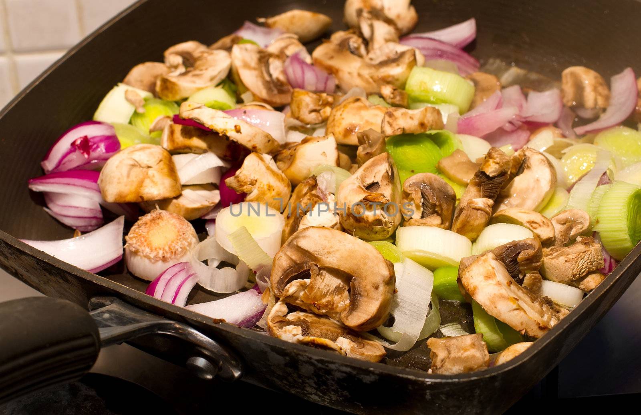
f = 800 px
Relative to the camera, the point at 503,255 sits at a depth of 30.3 centimeters.
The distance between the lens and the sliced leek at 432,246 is 31.7 centimeters.
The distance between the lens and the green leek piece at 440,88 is 39.0 centimeters.
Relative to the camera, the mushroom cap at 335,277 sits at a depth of 29.6 centimeters.
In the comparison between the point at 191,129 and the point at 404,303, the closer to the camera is the point at 404,303.
